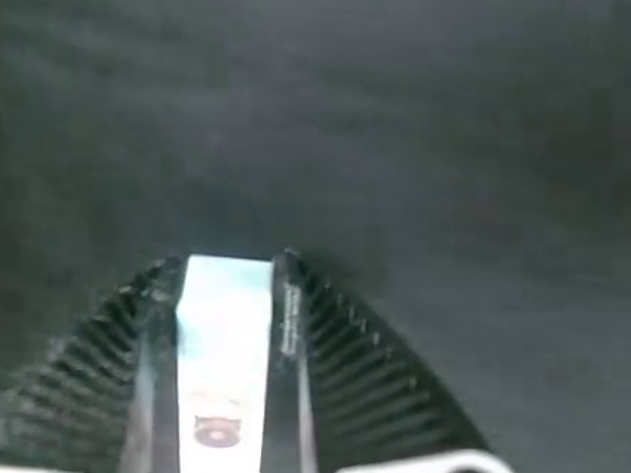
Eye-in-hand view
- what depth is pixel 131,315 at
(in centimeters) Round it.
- Approximately 11 cm.
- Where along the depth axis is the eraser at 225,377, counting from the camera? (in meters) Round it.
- 0.13 m or so.
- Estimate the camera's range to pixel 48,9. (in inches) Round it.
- Roughly 4 in.
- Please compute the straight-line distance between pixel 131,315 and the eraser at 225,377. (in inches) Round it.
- I'd say 1 in.
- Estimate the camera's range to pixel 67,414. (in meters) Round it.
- That's 0.09 m.
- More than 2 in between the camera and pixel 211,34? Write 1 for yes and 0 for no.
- 1
